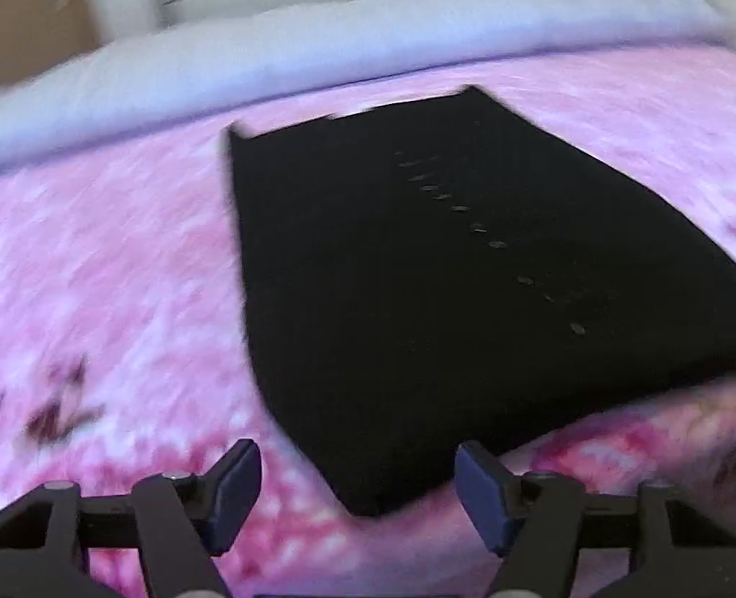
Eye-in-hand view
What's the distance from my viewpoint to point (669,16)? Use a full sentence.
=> Relative to the camera, point (669,16) sits at a depth of 1.067 m.
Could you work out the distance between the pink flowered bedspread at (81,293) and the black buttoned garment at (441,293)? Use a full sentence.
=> Measured in 3D, the distance from the pink flowered bedspread at (81,293) to the black buttoned garment at (441,293) is 0.374 m.
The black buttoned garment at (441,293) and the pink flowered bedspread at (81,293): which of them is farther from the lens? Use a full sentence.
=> Given the black buttoned garment at (441,293) and the pink flowered bedspread at (81,293), the farther one from the lens is the pink flowered bedspread.
